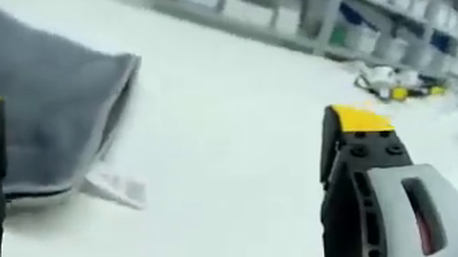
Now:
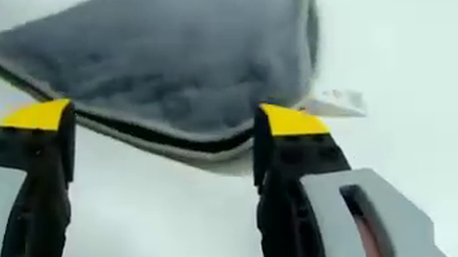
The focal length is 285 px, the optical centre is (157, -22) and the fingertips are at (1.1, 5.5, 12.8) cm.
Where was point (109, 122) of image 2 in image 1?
out of view
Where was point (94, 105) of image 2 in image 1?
out of view
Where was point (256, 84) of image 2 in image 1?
[35, 150]
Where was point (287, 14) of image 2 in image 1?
[101, 83]
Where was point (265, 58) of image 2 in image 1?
[56, 124]
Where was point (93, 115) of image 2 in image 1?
out of view
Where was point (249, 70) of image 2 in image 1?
[35, 133]
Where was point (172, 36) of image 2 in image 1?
out of view
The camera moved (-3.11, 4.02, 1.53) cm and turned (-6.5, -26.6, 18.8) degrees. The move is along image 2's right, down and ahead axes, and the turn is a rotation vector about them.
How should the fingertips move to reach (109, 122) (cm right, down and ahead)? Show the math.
In image 1: out of view, so can't triangulate
Estimated depth ≈ 17.1 cm
Right of the camera ≈ -3.2 cm
Down from the camera ≈ 9.6 cm
Offset = (right, down, depth) - fingertips = (-3.2, 9.6, 17.1) - (1.1, 5.5, 12.8) = (-4.3, 4.1, 4.3) cm
Would closing now pinch that exact spot? no
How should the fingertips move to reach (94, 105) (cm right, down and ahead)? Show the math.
In image 1: out of view, so can't triangulate
Estimated depth ≈ 18.4 cm
Right of the camera ≈ -4.4 cm
Down from the camera ≈ 9.0 cm
Offset = (right, down, depth) - fingertips = (-4.4, 9.0, 18.4) - (1.1, 5.5, 12.8) = (-5.5, 3.5, 5.6) cm
Would closing now pinch that exact spot? no
